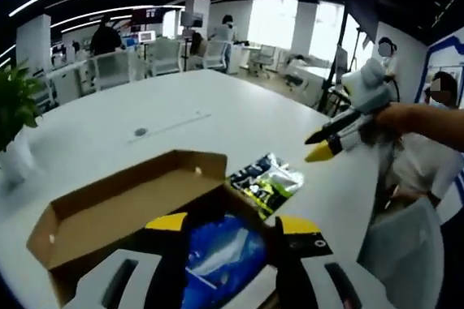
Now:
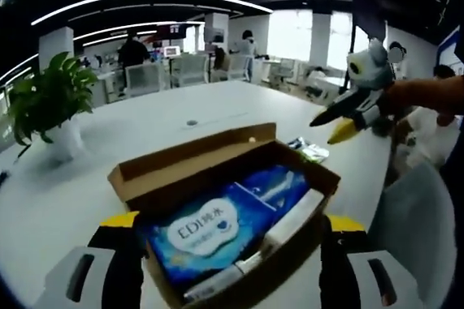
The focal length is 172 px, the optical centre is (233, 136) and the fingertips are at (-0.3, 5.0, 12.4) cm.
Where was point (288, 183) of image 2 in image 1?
[238, 248]
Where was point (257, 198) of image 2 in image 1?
[194, 269]
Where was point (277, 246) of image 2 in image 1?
out of view
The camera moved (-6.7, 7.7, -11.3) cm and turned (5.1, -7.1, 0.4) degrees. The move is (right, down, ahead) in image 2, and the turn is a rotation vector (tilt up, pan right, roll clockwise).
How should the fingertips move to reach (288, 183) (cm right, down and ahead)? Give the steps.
Match in image 1: (238, 248)
Lens distortion: too large to triangulate
Estimated depth ~ 28.3 cm
Right of the camera ~ 9.6 cm
Down from the camera ~ 8.3 cm
Offset = (right, down, depth) - fingertips = (9.6, 8.3, 28.3) - (-0.3, 5.0, 12.4) = (9.9, 3.3, 15.9) cm
Would the fingertips close on that exact spot? no
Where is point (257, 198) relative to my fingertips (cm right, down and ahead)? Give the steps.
Match in image 1: (194, 269)
Lens distortion: too large to triangulate
Estimated depth ~ 25.9 cm
Right of the camera ~ 3.8 cm
Down from the camera ~ 9.9 cm
Offset = (right, down, depth) - fingertips = (3.8, 9.9, 25.9) - (-0.3, 5.0, 12.4) = (4.1, 4.9, 13.5) cm
Would the fingertips close on that exact spot? no
